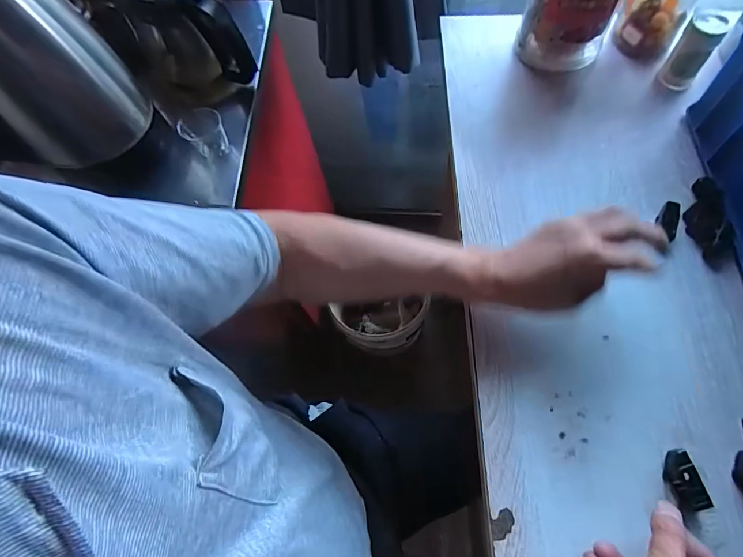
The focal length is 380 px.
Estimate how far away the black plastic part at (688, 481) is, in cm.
34.0
